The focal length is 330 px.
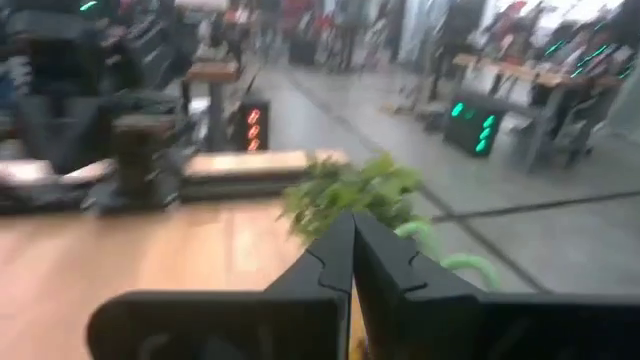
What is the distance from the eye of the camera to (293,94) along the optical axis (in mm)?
4527

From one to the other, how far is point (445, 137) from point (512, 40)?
110.6 centimetres

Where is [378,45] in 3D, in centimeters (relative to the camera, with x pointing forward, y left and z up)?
(473.6, -86.4, 194.7)

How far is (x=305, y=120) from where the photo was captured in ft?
11.934

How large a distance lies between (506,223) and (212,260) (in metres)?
2.210

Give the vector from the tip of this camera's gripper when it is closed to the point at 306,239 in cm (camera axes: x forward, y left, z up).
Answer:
(22.4, 2.4, -4.4)

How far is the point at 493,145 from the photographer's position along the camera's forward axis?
3.412m

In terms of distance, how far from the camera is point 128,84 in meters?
0.401

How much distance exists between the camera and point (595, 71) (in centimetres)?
276.6

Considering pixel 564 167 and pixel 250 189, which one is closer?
pixel 250 189

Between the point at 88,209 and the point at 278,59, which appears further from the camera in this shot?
the point at 278,59

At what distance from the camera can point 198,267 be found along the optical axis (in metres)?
0.396

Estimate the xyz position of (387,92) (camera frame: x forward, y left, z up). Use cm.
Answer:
(496.6, -104.1, 131.8)

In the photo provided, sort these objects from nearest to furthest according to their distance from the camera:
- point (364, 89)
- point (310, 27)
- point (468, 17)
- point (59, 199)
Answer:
point (59, 199), point (468, 17), point (310, 27), point (364, 89)

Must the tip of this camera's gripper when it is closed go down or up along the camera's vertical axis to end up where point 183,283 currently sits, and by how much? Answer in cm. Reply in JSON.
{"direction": "down", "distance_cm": 10.2}

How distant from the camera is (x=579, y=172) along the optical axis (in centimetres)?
304.4

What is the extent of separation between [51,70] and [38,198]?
10.83 inches

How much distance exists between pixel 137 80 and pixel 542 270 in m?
2.055

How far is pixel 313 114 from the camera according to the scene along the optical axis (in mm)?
3857

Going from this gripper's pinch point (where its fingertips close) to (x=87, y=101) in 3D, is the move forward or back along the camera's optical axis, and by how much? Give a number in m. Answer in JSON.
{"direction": "forward", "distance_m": 0.166}

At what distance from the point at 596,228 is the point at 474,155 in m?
1.188

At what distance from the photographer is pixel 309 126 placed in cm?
348.3

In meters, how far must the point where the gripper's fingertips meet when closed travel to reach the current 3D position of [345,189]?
0.217

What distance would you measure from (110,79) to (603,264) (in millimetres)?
2437

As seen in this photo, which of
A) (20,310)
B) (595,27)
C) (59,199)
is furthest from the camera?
(595,27)

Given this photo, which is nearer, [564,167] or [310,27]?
[564,167]

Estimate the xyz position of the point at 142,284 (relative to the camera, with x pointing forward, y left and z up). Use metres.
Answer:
(0.365, 0.200, -0.120)
